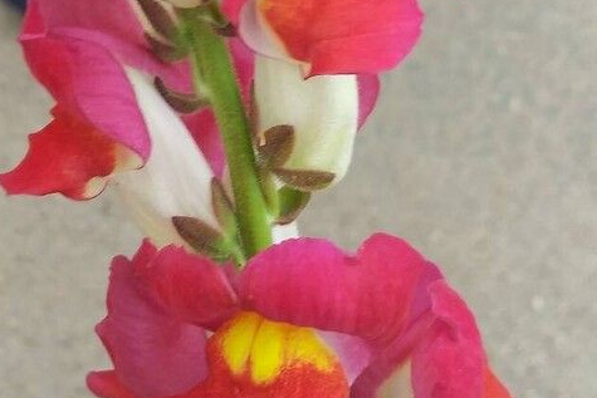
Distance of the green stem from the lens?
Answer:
Estimated at 11.3 in.
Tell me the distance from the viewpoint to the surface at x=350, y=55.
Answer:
Estimated at 10.4 in.
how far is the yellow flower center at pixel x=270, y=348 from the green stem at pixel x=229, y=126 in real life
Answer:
Looks like 1.5 in.
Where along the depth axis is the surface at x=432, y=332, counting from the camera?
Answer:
Estimated at 10.9 in.
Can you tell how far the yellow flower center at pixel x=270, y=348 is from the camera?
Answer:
Depth: 10.8 in.
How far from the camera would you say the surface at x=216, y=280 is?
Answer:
Depth: 10.6 in.
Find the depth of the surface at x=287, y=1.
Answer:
I'd estimate 10.5 in.
